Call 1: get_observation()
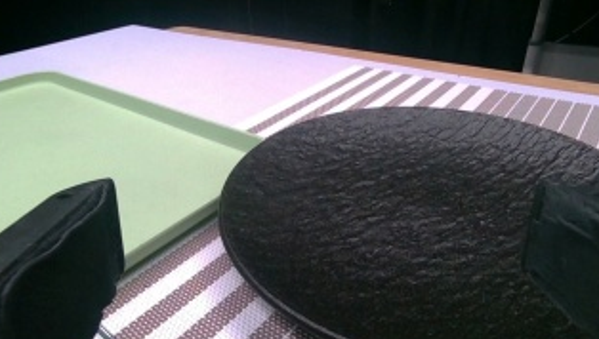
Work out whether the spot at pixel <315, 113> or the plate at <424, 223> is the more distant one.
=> spot at pixel <315, 113>
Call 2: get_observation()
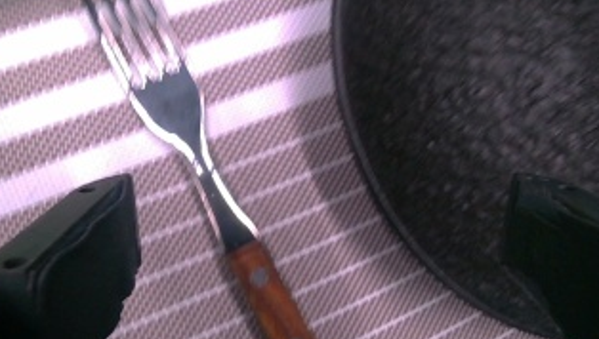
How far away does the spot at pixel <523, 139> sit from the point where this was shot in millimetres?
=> 161
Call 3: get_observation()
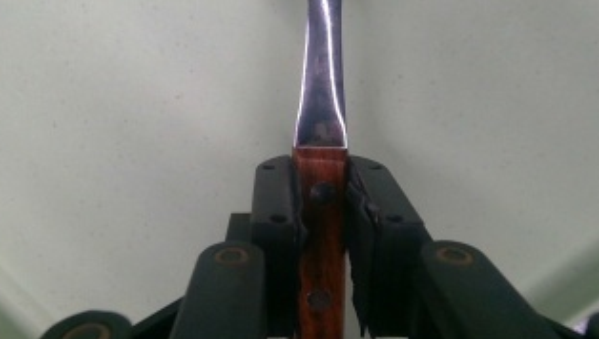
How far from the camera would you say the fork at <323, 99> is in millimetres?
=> 93
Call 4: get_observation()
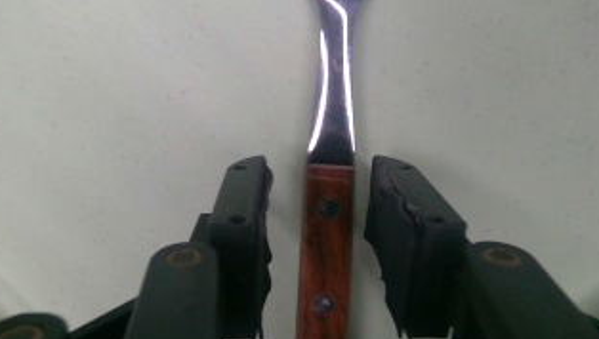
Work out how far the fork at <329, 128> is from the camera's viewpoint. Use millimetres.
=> 107
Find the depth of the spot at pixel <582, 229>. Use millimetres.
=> 114
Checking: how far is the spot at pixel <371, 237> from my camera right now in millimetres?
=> 97
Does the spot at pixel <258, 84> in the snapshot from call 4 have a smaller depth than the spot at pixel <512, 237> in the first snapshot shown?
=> Yes
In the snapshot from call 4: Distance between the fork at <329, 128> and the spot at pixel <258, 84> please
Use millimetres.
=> 25
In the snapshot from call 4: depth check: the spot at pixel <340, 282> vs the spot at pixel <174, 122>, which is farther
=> spot at pixel <174, 122>
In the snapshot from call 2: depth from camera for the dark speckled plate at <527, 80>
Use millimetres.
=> 163
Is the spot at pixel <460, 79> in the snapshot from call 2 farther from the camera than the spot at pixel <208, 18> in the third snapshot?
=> Yes
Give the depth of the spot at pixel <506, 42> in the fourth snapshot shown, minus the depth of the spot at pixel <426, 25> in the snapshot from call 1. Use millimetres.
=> -1584
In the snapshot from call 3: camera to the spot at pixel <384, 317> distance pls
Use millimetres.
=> 79
